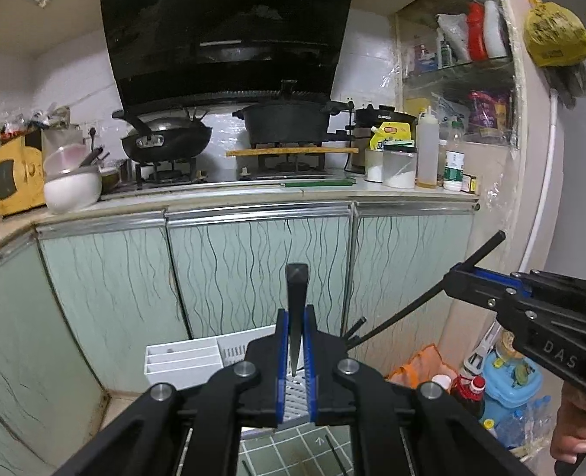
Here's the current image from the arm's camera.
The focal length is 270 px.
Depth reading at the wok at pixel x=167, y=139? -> 678 millimeters.
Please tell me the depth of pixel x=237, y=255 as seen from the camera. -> 630 millimeters.
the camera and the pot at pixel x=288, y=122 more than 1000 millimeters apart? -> No.
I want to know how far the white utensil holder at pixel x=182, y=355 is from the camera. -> 305 millimeters.
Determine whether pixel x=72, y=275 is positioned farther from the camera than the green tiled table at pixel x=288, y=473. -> Yes.
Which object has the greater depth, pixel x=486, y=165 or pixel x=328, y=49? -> Pixel x=328, y=49.
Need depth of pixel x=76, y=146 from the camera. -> 516 millimeters.
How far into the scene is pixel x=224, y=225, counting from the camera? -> 602 millimeters.
